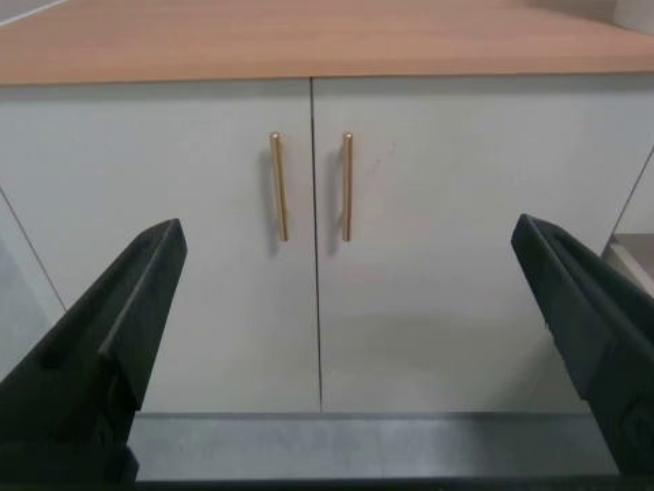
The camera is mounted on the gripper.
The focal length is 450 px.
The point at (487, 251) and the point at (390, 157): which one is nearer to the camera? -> the point at (390, 157)
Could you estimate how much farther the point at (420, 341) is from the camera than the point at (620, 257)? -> around 128 millimetres
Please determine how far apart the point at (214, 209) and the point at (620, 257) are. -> around 549 millimetres
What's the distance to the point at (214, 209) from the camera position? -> around 562 millimetres
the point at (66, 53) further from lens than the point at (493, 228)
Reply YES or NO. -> NO
